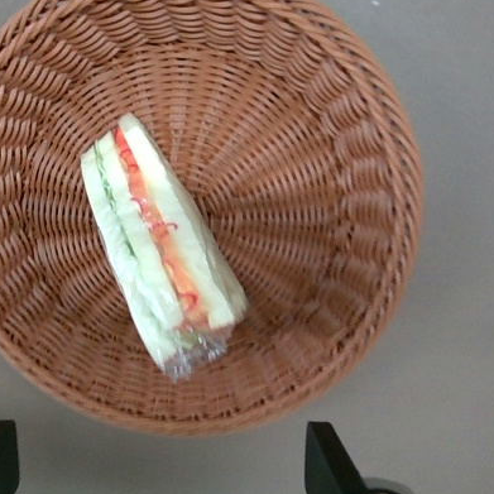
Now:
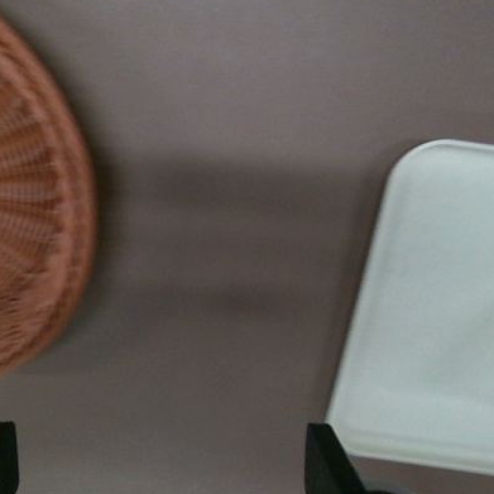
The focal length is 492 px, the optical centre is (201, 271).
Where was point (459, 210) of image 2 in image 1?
out of view
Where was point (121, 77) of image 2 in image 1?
[412, 87]
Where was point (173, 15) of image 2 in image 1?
[475, 18]
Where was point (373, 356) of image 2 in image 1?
out of view
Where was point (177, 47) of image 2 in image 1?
[475, 51]
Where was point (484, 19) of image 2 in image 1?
out of view
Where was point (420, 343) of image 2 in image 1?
out of view
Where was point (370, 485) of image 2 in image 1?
on the gripper
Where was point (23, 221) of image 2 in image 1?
[297, 246]
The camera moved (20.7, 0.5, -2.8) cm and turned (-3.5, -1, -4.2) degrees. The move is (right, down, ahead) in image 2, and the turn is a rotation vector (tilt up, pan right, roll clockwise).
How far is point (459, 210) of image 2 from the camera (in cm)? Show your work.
Match in image 1: out of view, so can't triangulate
Depth: about 34.9 cm
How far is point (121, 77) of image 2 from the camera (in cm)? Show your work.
Match in image 1: (412, 87)
Lens distortion: small
With the camera's turn undone = (412, 87) rotated by (3.5, 1, 4.2) degrees = (442, 67)
Shift in x = 442 - 121 = 321 px
Pixels from centre = 442 - 201 = 241 px
Depth = (focal length * move right - pixels from centre * move ahead) / shift = (492 * 20.7 - 241 * (-2.8)) / 321 = (10184.4 - (-674.8)) / 321 = 10859.2 / 321 = 33.8 cm
